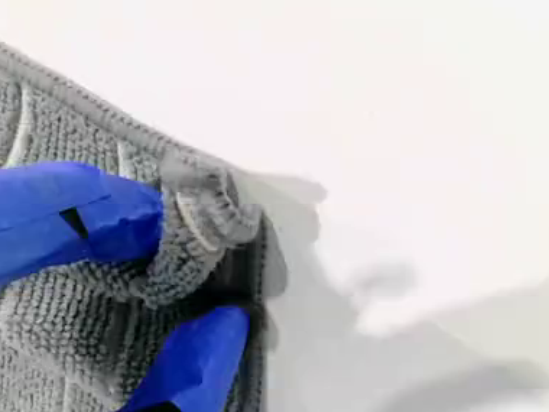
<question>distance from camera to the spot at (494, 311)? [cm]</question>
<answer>11.9</answer>
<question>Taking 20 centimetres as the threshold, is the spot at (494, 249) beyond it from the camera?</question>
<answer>No.</answer>
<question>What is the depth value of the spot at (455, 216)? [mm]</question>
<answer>116</answer>
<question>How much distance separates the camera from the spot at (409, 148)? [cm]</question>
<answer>11.6</answer>
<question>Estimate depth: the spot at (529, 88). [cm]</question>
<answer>10.7</answer>
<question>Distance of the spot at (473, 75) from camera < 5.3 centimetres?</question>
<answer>No.</answer>
